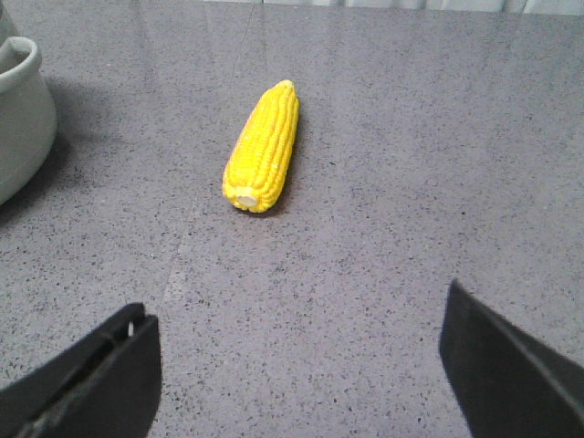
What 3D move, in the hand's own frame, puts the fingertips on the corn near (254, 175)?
left by 3.3 cm, down by 3.1 cm, forward by 24.9 cm
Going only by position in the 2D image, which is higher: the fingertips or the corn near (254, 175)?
the corn near (254, 175)
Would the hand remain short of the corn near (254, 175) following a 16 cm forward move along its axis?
yes
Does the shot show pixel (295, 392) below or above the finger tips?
below
